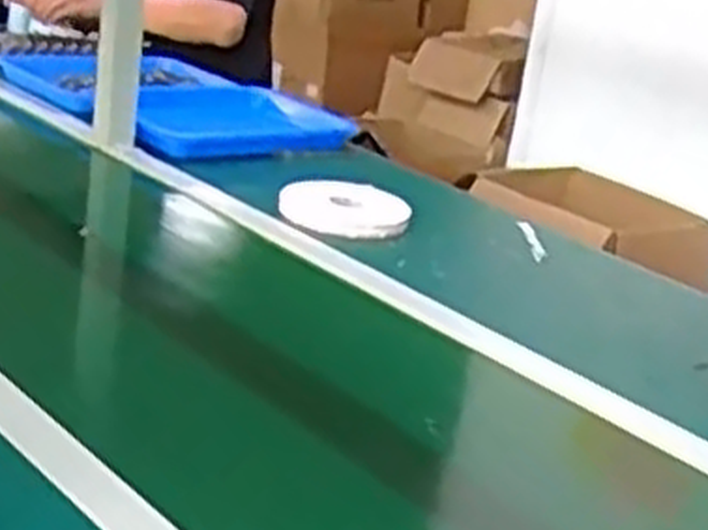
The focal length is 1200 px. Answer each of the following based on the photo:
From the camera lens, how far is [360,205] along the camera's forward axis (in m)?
1.441

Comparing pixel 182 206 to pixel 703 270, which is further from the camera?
pixel 703 270

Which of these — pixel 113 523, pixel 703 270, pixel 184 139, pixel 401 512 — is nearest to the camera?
pixel 113 523

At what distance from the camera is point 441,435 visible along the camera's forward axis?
2248 mm

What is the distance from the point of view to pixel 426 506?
2339 mm

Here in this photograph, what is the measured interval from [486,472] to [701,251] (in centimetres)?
93.1

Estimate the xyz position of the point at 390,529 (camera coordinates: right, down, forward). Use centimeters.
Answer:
(7.2, 51.8, 234.9)

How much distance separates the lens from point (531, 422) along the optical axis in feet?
6.854

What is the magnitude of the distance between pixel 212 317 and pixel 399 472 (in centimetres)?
63.4

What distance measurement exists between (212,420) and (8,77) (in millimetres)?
648

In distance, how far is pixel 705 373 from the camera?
3.721 feet

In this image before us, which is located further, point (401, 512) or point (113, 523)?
point (401, 512)

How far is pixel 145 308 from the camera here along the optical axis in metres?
1.719

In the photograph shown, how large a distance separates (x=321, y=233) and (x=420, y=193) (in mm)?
233

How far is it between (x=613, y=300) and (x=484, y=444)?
92.0cm

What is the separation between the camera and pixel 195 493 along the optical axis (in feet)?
6.975

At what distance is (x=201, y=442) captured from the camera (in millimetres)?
2050

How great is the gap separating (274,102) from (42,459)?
3.736 ft

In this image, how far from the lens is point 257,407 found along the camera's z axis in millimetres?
2044

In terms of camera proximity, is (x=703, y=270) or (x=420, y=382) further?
(x=703, y=270)

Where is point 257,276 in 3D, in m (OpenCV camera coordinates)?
(-0.145, 0.017, 1.808)

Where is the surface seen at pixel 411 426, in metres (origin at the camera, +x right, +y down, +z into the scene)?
(0.106, 0.299, 2.220)

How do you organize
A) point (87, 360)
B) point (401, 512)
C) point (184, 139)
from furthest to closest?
1. point (401, 512)
2. point (87, 360)
3. point (184, 139)
